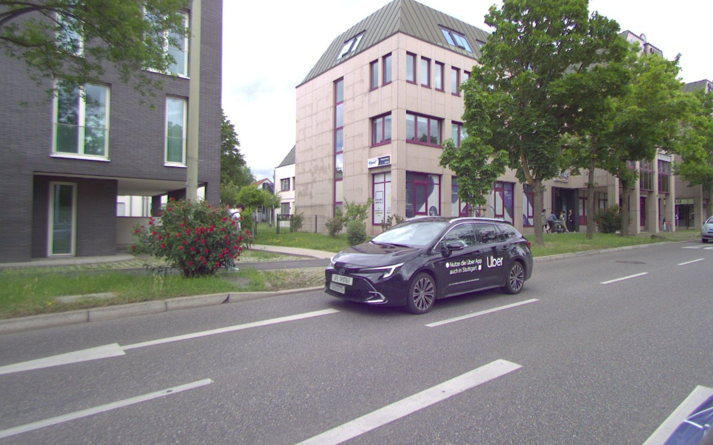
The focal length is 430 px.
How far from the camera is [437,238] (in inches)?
282

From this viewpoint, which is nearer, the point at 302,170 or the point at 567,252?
the point at 567,252

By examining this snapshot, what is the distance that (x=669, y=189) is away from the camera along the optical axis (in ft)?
123

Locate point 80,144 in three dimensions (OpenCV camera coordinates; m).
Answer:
(-9.75, -2.63, 14.96)

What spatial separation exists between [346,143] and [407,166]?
534 centimetres

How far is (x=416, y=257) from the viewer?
6521 millimetres

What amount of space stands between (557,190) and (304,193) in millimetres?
23219

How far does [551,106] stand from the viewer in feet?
59.0

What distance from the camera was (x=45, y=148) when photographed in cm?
1419

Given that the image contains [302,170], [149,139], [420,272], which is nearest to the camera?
[420,272]

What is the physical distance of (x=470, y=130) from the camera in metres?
14.9

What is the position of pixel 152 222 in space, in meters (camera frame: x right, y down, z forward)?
(-4.01, 0.00, 8.40)

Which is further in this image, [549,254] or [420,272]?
[549,254]

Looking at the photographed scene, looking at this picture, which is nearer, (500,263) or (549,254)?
(500,263)

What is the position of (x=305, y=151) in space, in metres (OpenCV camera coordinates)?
(-3.82, -5.13, 31.92)

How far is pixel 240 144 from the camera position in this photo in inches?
2326

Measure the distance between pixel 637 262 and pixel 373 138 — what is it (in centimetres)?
1566

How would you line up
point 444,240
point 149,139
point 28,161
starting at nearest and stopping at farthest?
point 444,240, point 28,161, point 149,139

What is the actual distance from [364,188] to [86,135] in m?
14.7

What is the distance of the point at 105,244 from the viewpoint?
54.0ft

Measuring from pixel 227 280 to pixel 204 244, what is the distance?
884 millimetres

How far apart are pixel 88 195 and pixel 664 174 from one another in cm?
4241

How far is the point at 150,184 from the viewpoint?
63.5ft
